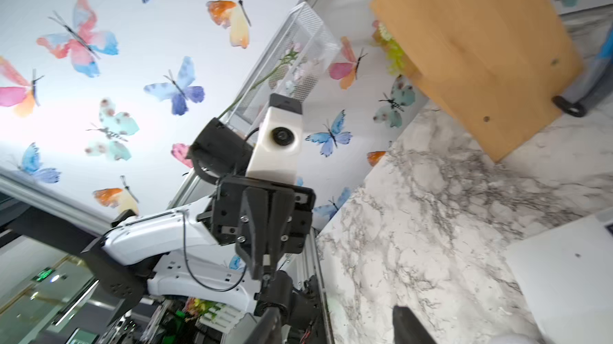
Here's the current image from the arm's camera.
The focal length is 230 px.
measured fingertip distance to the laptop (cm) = 29.5
